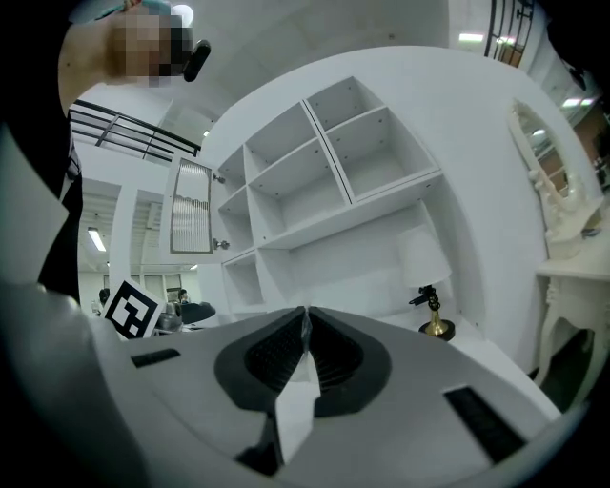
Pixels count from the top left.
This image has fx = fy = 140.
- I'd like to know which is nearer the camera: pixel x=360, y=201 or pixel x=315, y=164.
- pixel x=360, y=201
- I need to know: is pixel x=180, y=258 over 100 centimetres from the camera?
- no
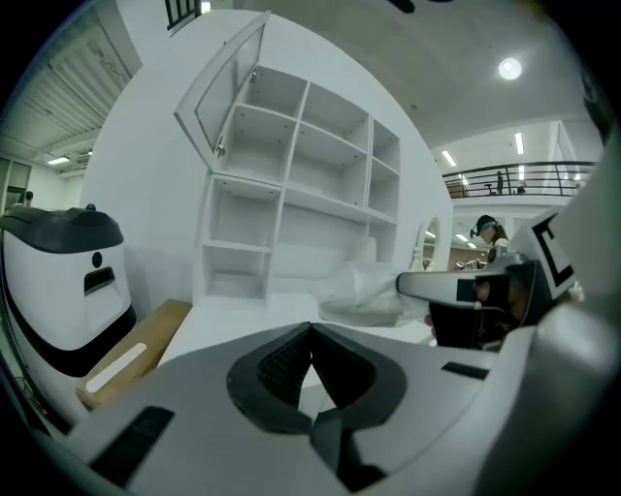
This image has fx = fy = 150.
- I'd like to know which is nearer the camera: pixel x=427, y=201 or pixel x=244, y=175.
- pixel x=244, y=175
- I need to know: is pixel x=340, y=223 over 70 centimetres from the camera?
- yes
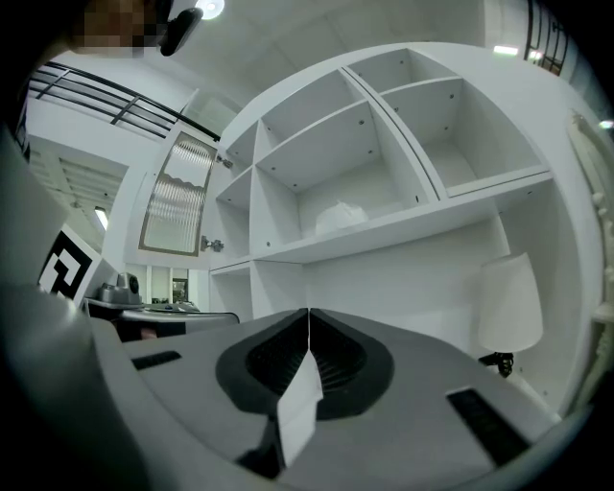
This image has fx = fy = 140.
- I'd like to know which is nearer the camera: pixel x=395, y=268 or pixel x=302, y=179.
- pixel x=395, y=268
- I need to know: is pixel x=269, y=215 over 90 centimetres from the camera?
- no
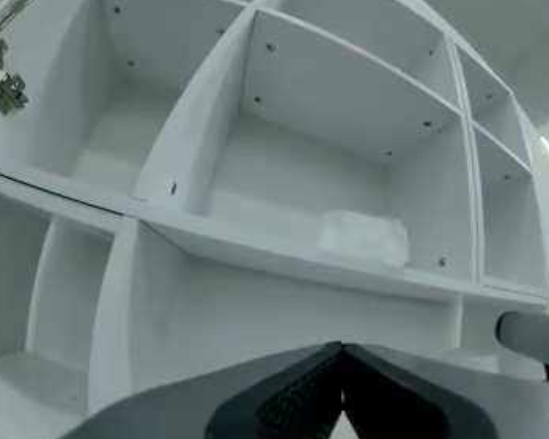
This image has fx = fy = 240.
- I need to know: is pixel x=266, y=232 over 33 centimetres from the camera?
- yes
